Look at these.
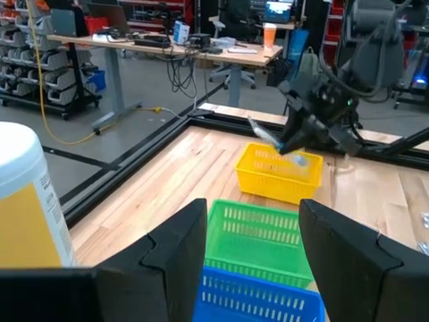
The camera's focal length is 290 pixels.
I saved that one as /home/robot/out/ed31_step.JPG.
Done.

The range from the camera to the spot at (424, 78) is 3.4 m.
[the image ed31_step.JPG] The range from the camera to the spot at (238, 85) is 2.5 m.
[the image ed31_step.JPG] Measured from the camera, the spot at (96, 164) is 2.2 m away.
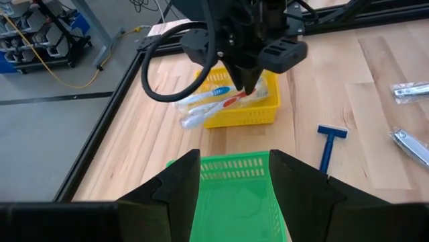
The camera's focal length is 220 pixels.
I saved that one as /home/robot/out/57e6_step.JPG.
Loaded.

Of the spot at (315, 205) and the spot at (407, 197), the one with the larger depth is the spot at (407, 197).
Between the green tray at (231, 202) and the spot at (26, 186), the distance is 2.0 m.
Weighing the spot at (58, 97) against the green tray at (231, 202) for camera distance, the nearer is the green tray at (231, 202).
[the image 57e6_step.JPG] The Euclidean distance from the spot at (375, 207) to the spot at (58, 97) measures 2.8 m.
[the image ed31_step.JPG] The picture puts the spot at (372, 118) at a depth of 3.1 m.
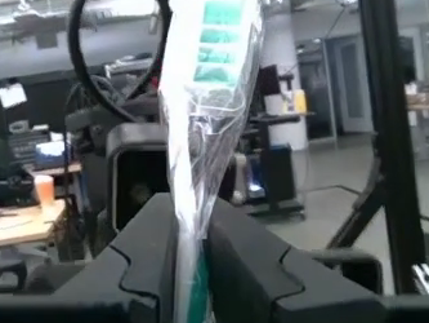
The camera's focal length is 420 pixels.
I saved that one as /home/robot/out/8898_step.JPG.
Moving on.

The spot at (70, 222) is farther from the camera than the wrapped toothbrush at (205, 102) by 1.9 m.
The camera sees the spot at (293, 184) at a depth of 4.1 m.
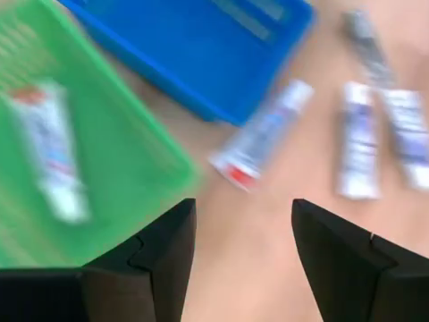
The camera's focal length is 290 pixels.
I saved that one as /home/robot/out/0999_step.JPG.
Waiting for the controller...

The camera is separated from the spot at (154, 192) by 0.2 m.
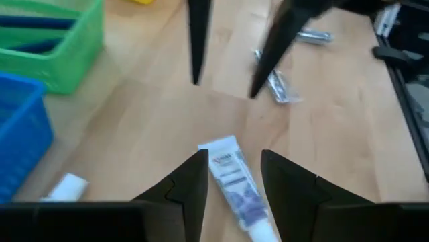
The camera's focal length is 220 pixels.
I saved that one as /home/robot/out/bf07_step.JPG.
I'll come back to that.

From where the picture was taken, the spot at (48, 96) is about 0.2 m away.
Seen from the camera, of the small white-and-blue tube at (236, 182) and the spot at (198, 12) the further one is the small white-and-blue tube at (236, 182).
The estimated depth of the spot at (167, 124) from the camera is 0.2 m.
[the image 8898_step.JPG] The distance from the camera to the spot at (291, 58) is 4.9 m.
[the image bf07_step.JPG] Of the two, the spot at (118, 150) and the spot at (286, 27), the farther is the spot at (118, 150).
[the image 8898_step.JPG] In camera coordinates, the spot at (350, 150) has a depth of 5.1 m.
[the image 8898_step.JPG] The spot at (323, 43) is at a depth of 5.0 m.
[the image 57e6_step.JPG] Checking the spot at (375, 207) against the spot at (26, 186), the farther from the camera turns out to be the spot at (26, 186).
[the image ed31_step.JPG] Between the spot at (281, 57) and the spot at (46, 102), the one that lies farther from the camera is the spot at (46, 102).
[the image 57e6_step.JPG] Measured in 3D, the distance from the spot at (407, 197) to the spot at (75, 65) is 3.1 m.
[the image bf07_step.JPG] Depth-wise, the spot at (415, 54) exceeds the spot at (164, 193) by 0.3 m.
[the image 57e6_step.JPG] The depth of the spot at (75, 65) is 2.6 m.
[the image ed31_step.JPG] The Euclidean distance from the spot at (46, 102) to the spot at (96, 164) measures 1.2 m.
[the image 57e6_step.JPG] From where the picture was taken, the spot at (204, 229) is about 0.3 m away.
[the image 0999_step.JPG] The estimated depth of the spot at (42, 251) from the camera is 0.2 m.
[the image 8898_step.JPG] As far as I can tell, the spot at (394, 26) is 0.6 m from the camera.
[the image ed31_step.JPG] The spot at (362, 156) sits 0.7 m from the camera.
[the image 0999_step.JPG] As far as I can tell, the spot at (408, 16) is 0.3 m from the camera.
